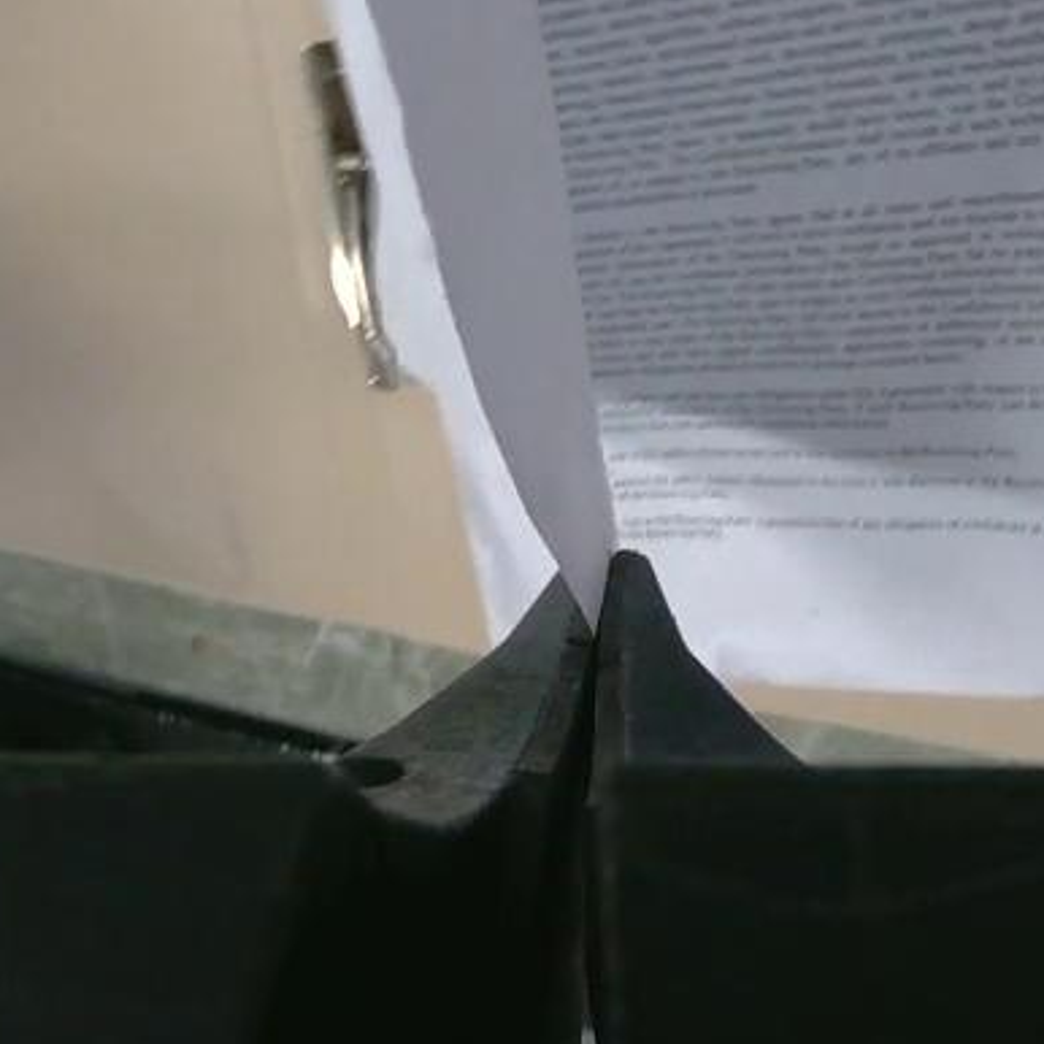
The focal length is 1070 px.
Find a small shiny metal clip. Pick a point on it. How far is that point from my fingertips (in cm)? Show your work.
Where the fingertips would meet: pixel (607, 578), depth: about 14.9 cm
Small shiny metal clip: pixel (344, 155), depth: about 30.2 cm
Forward = object depth - fingertip depth = 30.2 - 14.9 = 15.3 cm
Right of the fingertips: about -8.0 cm
Down from the fingertips: about -10.1 cm
Straight-line distance = sqrt(forward^2 + right^2 + down^2) = sqrt(15.3^2 + (-8.0)^2 + (-10.1)^2) = 20.0 cm
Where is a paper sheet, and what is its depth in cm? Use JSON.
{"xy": [837, 507], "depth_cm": 29.6}
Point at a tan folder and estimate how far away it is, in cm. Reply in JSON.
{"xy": [44, 128], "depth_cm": 33.9}
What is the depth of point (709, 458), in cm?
30.4
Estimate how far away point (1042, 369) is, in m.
0.259
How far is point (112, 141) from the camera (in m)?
0.331
